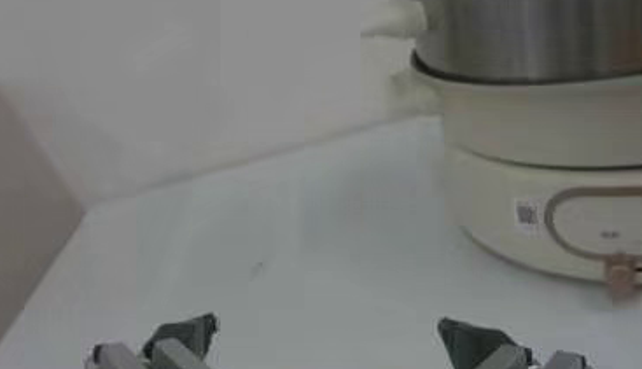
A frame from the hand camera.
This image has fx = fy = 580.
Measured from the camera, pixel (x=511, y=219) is 0.395 m away.
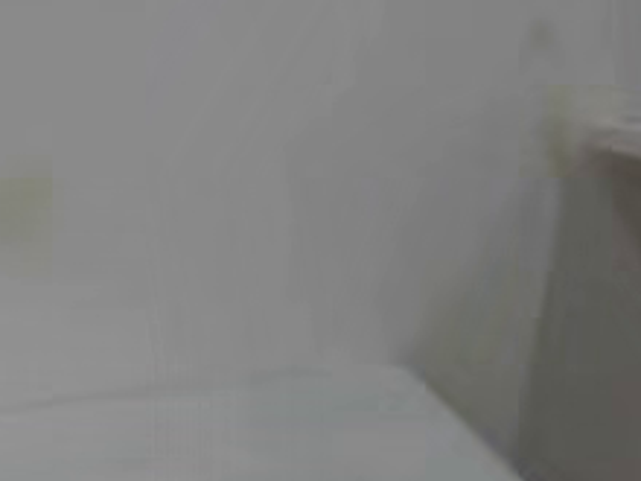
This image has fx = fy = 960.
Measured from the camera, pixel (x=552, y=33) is 0.710 m away.
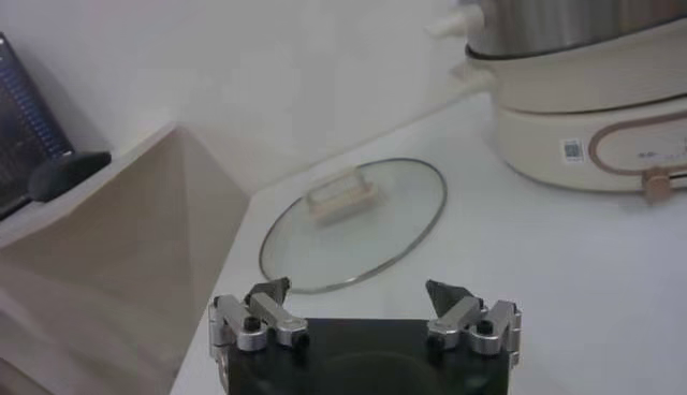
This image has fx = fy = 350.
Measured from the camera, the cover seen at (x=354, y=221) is 0.482 m away.
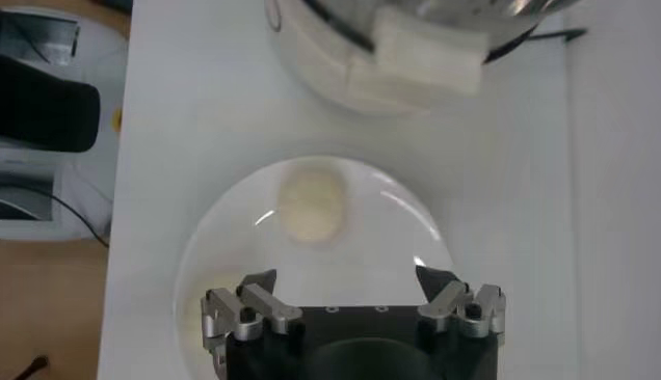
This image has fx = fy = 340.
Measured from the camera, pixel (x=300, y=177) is 0.384 m away.
